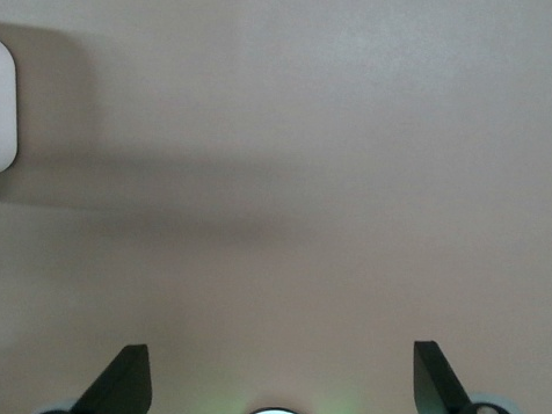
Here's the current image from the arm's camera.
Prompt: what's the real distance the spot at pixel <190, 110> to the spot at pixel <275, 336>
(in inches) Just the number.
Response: 14.8

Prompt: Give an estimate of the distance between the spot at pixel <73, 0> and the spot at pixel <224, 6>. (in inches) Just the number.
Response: 8.1

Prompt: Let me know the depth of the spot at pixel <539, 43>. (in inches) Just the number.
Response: 23.1

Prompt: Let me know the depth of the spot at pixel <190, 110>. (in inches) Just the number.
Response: 25.5

